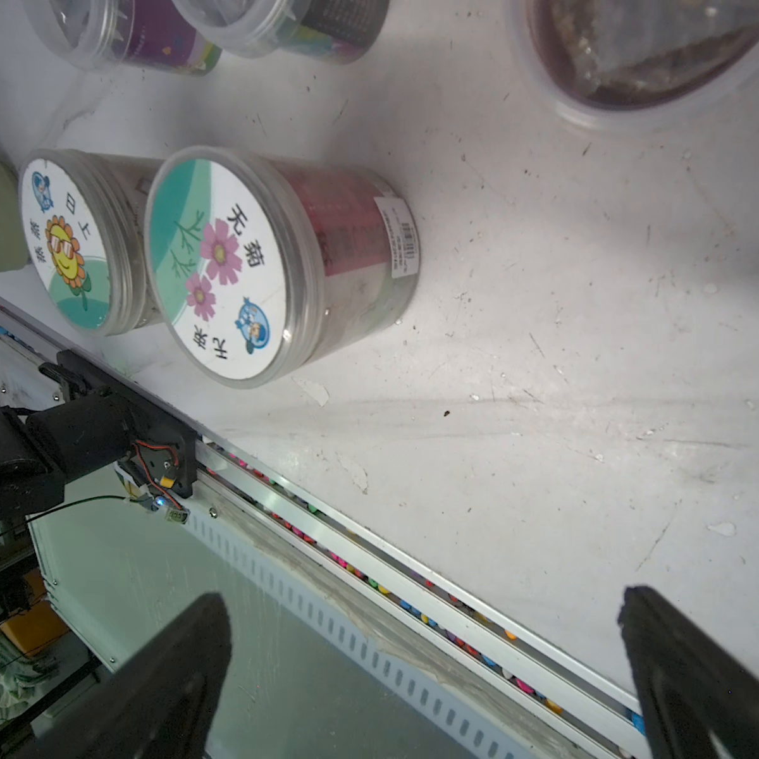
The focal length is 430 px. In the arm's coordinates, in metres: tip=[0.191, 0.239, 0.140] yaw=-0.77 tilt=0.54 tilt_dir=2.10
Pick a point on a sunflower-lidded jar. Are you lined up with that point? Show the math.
Sunflower-lidded jar: at (81, 191)
Where the gripper would land: (560, 406)
Error right in the picture ≈ -0.194 m
Error up in the picture ≈ 0.088 m
Picture right, in the arm's axes = (cos(yaw), sin(yaw)) = (cos(-0.77), sin(-0.77)) = (0.718, -0.696)
Picture up, in the arm's axes = (-sin(yaw), cos(yaw)) = (0.696, 0.718)
Move = error right * picture right + error up * picture up = -0.194 * (0.718, -0.696) + 0.088 * (0.696, 0.718) = (-0.078, 0.198) m
Target = tip + move = (0.191, 0.239) + (-0.078, 0.198) = (0.113, 0.437) m
Length of the move = sqrt((-0.078)^2 + 0.198^2) = 0.213 m
Lined up (within 0.02 m)? 0.213 >= 0.02, so no
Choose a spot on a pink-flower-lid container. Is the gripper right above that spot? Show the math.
Pink-flower-lid container: at (283, 246)
Where the gripper would land: (560, 406)
Error right in the picture ≈ -0.076 m
Error up in the picture ≈ 0.070 m
Picture right, in the arm's axes = (cos(yaw), sin(yaw)) = (cos(-0.77), sin(-0.77)) = (0.718, -0.696)
Picture up, in the arm's axes = (-sin(yaw), cos(yaw)) = (0.696, 0.718)
Move = error right * picture right + error up * picture up = -0.076 * (0.718, -0.696) + 0.070 * (0.696, 0.718) = (-0.006, 0.103) m
Target = tip + move = (0.191, 0.239) + (-0.006, 0.103) = (0.185, 0.342) m
Length of the move = sqrt((-0.006)^2 + 0.103^2) = 0.103 m
Lined up (within 0.02 m)? 0.103 >= 0.02, so no
